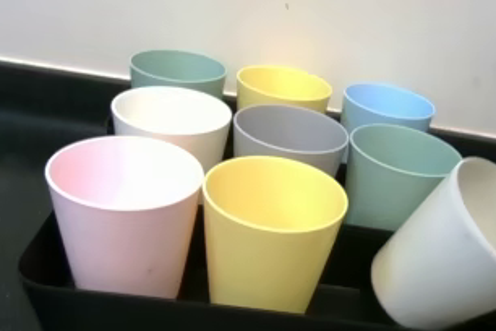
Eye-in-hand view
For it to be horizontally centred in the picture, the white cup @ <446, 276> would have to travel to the left.
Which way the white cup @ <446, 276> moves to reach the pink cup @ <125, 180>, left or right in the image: left.
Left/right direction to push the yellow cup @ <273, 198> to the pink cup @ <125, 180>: left.
